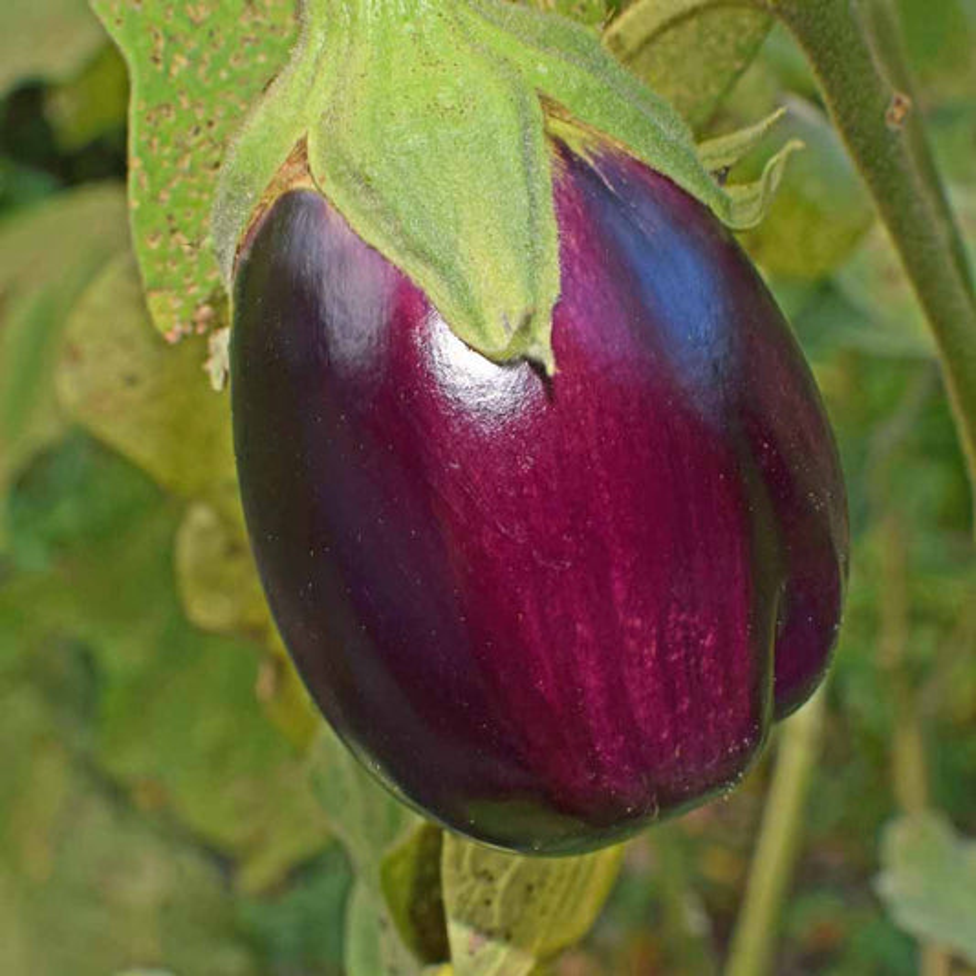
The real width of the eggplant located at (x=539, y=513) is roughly 9.8 cm.
